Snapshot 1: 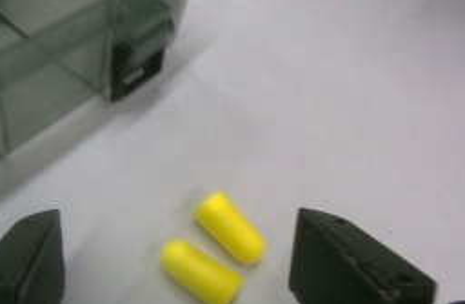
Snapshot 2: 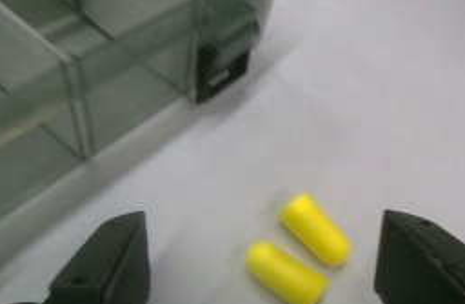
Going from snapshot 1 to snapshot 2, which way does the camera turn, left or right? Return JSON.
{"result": "left"}
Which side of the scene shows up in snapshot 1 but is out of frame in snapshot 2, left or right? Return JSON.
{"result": "right"}
